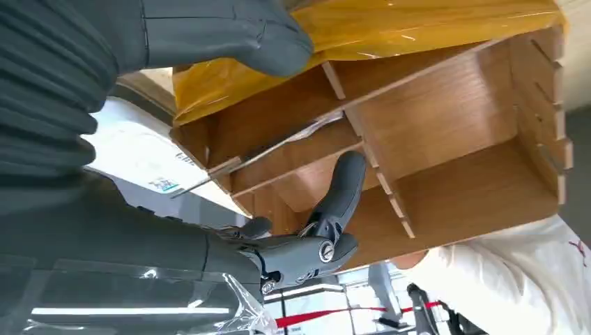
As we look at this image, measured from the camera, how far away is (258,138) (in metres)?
0.18

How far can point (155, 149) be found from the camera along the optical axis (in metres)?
0.25

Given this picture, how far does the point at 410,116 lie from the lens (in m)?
0.22

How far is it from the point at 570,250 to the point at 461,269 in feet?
0.68

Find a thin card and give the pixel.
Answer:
(272, 148)

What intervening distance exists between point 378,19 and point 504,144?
15.6 centimetres

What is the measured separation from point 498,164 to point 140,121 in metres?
0.27

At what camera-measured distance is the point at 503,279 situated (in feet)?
1.67

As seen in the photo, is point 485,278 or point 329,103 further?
point 485,278

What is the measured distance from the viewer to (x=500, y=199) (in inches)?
8.48

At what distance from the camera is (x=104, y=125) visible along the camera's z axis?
216mm

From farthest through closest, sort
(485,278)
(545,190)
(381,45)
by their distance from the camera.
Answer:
(485,278)
(545,190)
(381,45)

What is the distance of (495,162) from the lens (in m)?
0.23

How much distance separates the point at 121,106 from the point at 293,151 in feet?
0.41

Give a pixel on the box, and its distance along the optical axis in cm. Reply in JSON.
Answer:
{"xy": [488, 105], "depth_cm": 20.9}

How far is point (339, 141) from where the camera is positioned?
0.18 metres

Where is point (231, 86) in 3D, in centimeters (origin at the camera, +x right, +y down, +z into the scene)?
(-3.5, -4.5, 16.4)

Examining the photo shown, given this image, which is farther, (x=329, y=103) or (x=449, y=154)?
(x=449, y=154)

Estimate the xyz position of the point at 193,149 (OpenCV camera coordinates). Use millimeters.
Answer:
(-64, -12, 187)
